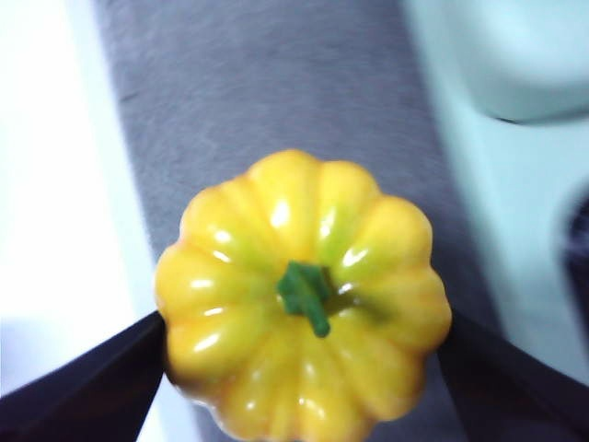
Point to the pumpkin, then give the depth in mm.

[304, 295], 82 millimetres

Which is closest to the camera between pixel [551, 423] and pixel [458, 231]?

Pixel [551, 423]

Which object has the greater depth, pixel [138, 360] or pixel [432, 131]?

Pixel [432, 131]

